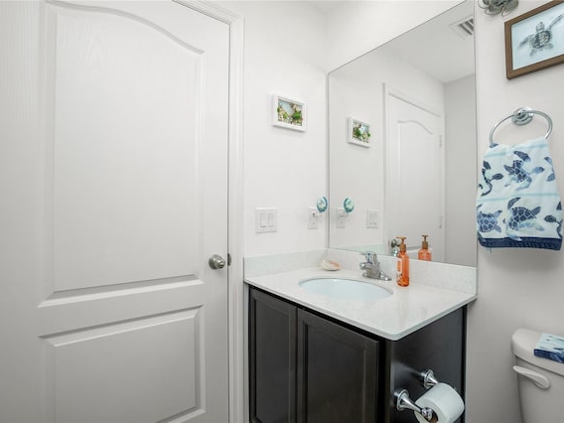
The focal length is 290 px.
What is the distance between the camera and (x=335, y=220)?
1810mm

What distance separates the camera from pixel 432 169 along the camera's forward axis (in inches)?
54.5

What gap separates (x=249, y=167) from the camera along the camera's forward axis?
1.48 m

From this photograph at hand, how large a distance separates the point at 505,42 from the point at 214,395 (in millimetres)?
1957

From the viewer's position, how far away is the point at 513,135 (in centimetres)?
108

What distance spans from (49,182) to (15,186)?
0.09 m

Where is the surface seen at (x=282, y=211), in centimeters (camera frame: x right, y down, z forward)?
(0, 0, 162)

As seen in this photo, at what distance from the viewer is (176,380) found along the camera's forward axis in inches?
50.1

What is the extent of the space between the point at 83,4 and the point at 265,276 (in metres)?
1.37

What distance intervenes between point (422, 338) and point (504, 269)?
0.45 metres

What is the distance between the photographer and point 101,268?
1.11 meters

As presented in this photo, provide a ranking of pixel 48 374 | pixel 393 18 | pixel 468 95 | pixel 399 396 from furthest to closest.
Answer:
1. pixel 393 18
2. pixel 468 95
3. pixel 48 374
4. pixel 399 396

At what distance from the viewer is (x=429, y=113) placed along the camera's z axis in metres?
1.39

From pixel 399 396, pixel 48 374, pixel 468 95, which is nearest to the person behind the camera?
pixel 399 396

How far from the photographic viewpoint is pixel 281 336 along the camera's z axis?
1241mm

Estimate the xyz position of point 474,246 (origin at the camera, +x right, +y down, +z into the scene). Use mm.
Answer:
(801, 148, 1192)

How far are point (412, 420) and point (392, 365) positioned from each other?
282 mm

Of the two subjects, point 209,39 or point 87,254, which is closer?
point 87,254

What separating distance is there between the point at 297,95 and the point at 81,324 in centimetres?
152

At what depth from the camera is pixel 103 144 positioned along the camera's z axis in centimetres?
111

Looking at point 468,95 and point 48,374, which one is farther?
point 468,95

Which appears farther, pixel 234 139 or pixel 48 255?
pixel 234 139

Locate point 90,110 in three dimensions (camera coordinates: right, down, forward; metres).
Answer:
(-0.72, -0.38, 1.08)
